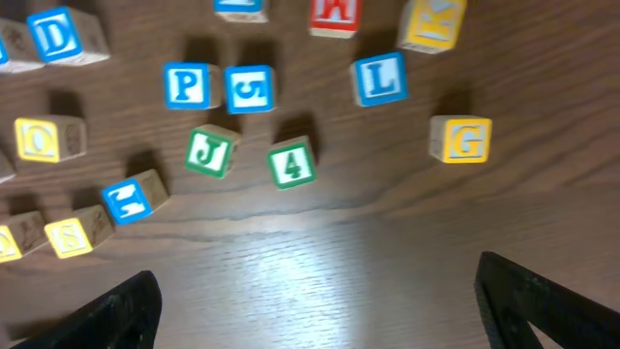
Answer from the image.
[request] Which way, left or right, should the wooden block at pixel x=50, y=135 be dragged across the image to reach the green-edged cube at pixel x=289, y=156?
[reply] Right
[request] If the green-edged cube at pixel x=289, y=156 were picked up and set down at the wooden cube at pixel x=22, y=234, which way would it have moved across the image: left or right?
[reply] Left
[request] On screen, relative to the wooden cube at pixel x=22, y=234, is the green-edged cube at pixel x=289, y=156 up or down?
[reply] Up
[request] Would the fingertips stop short of being level with the wooden cube at pixel x=22, y=234 if the gripper moved 0.3 m the way it points? Return a boolean.
[reply] False
[request] With the wooden cube at pixel x=22, y=234 as the fixed target, is the wooden block at pixel x=50, y=135 moved down or up in the image?
[reply] Down
